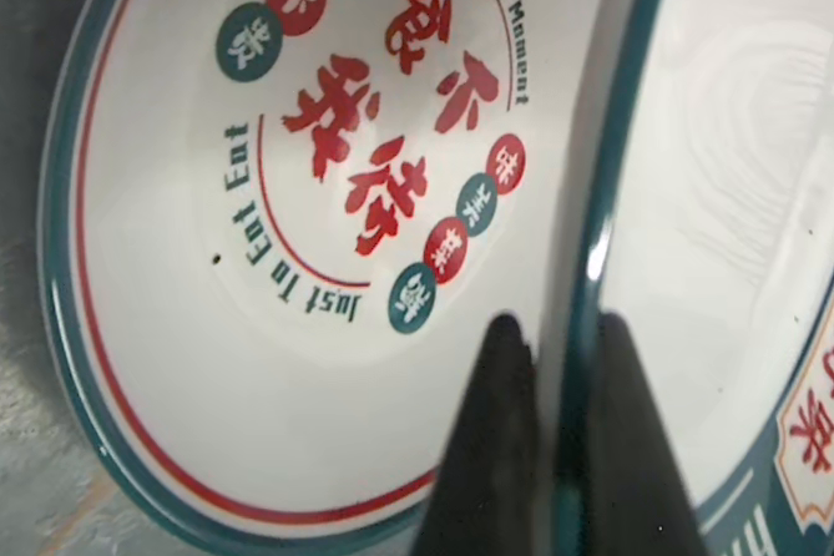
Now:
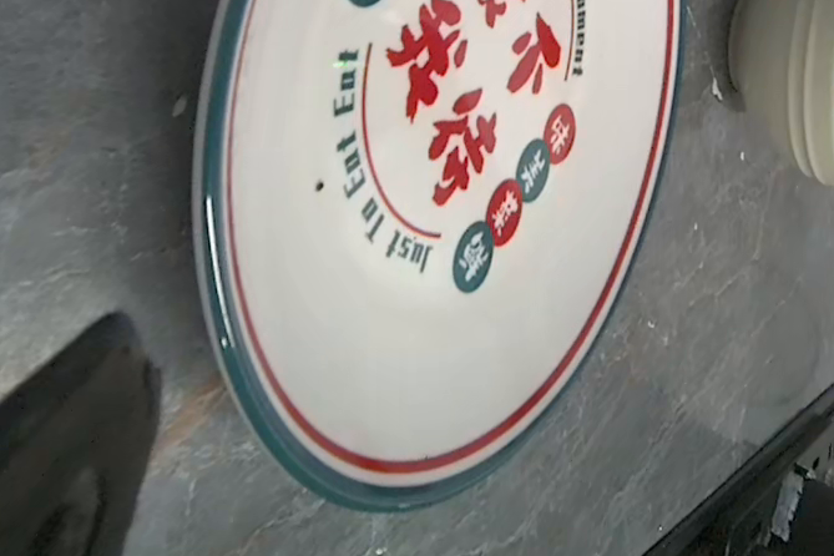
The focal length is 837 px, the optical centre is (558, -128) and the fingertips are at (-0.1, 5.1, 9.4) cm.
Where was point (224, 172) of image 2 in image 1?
[76, 271]
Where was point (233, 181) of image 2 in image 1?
[90, 277]
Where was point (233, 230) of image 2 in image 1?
[96, 322]
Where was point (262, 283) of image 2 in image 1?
[146, 363]
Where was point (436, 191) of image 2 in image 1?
[360, 242]
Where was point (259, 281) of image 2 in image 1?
[141, 362]
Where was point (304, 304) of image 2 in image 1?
[204, 374]
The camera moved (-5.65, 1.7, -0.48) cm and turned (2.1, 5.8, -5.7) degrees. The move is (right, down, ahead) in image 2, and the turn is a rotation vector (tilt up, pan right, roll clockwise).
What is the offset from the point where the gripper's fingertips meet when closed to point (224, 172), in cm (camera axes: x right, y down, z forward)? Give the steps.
In image 1: (76, 271)
Lens distortion: small
Without the rotation = (76, 271) rotated by (-2.1, -5.8, 5.7) degrees = (-98, 280)
Disparity in x = -98 − 224 = -322 px
Pixels from centre = -98 − 558 = -656 px
Depth = (focal length × move right − pixels from centre × move ahead) ÷ disparity = (837 × (-5.65) − (-656) × (-0.48)) ÷ (-322) = (-4729.05 − 314.88) ÷ (-322) = -5043.93 ÷ (-322) = 15.7 cm
Right of the camera ≈ -6.3 cm
Down from the camera ≈ 5.3 cm
From the fingertips = (right, down, depth) − fingertips = (-6.3, 5.3, 15.7) − (-0.1, 5.1, 9.4) = (-6.2, 0.2, 6.3) cm
Would closing now pinch that exact spot? no
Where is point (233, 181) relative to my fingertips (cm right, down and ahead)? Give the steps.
In image 1: (90, 277)
Lens distortion: small
Without the rotation = (90, 277) rotated by (-2.1, -5.8, 5.7) degrees = (-83, 288)
Disparity in x = -83 − 233 = -316 px
Pixels from centre = -83 − 558 = -641 px
Depth = (focal length × move right − pixels from centre × move ahead) ÷ disparity = (837 × (-5.65) − (-641) × (-0.48)) ÷ (-316) = (-4729.05 − 307.68) ÷ (-316) = -5036.73 ÷ (-316) = 15.9 cm
Right of the camera ≈ -6.2 cm
Down from the camera ≈ 5.5 cm
From the fingertips = (right, down, depth) − fingertips = (-6.2, 5.5, 15.9) − (-0.1, 5.1, 9.4) = (-6.1, 0.4, 6.5) cm
Would closing now pinch that exact spot? no
